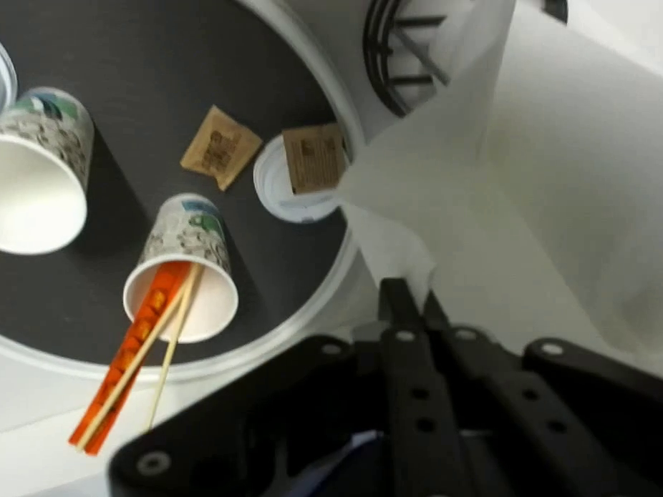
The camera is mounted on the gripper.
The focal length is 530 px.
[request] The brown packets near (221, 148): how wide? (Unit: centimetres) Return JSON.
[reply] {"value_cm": 5.1}
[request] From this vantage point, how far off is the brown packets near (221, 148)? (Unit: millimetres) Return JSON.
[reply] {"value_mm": 458}
